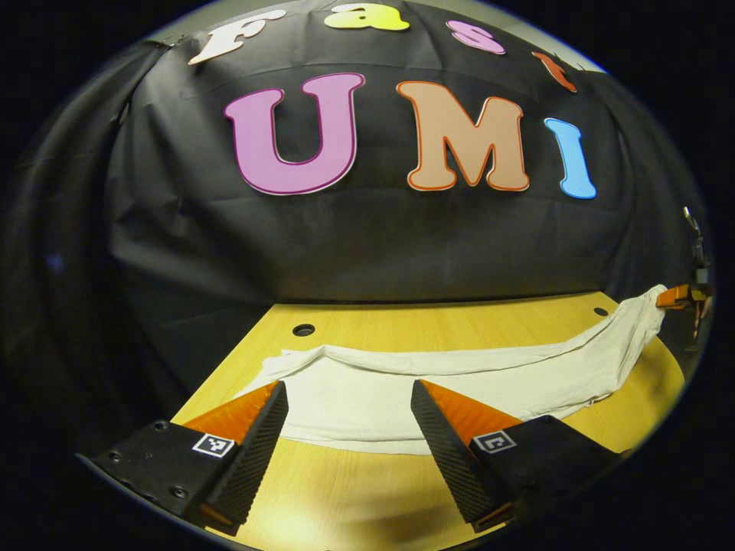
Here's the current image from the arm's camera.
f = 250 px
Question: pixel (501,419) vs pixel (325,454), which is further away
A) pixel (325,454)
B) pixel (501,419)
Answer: A) pixel (325,454)

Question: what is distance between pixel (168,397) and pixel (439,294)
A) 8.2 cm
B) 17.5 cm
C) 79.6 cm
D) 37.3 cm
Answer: C) 79.6 cm

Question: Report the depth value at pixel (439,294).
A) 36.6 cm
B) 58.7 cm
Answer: B) 58.7 cm

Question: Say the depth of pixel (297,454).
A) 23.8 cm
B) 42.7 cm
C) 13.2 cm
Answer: A) 23.8 cm

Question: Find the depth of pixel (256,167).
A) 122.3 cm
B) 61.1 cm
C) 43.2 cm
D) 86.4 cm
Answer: C) 43.2 cm

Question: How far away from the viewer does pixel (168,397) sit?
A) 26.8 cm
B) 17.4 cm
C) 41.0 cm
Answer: C) 41.0 cm

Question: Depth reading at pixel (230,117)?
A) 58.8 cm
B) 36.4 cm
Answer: B) 36.4 cm

